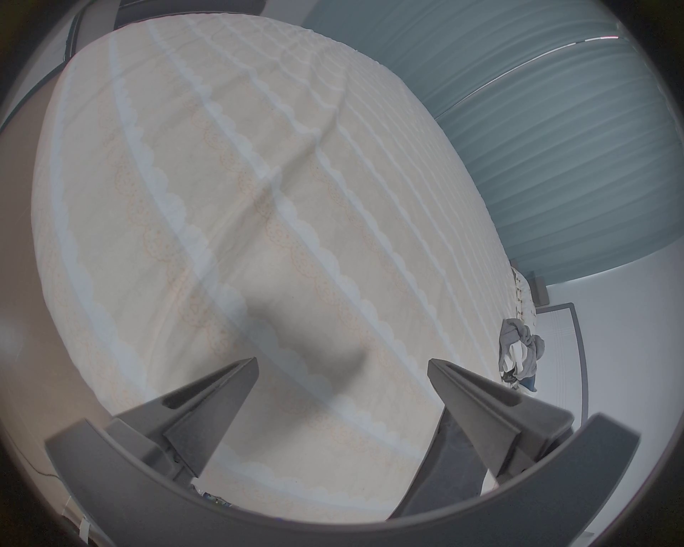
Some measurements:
1. The point at (254,206) is how far from the camera?
1) 81 millimeters
2) 53 millimeters
3) 124 millimeters
3
2. Range to the point at (406,207)?
1) 252 millimeters
2) 529 millimeters
3) 1109 millimeters
4) 120 millimeters
1
3. What is the distance between the camera and the point at (409,242)?
1) 232 millimeters
2) 144 millimeters
1
4. Looking at this photo, what's the depth of the point at (265,265)?
1) 63 millimeters
2) 122 millimeters
3) 33 millimeters
2
5. Please verify whether the lens is less than 700 millimeters from the point at (489,190).
1) Yes
2) No
2
6. depth check: the point at (261,321) beyond the point at (456,211)?
1) No
2) Yes
1
7. Next, the distance between the point at (456,211) and the point at (254,206).
1) 476 millimeters
2) 1005 millimeters
3) 225 millimeters
4) 2125 millimeters
1
